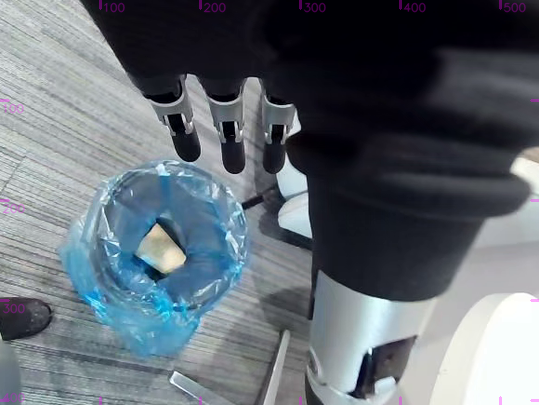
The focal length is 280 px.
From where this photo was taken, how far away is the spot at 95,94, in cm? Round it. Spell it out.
Sixty-one centimetres
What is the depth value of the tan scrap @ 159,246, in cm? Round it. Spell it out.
Fifty-two centimetres
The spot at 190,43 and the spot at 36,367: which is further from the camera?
The spot at 36,367
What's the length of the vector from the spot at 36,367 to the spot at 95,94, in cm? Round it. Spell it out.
Fifty-two centimetres
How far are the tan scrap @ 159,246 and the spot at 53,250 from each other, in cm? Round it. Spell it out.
Nineteen centimetres
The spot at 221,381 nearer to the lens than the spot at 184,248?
No
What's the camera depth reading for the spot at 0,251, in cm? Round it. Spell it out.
Forty-nine centimetres
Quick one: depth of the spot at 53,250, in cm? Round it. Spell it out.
Fifty-three centimetres
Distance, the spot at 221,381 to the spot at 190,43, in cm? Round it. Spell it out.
Seventy-four centimetres
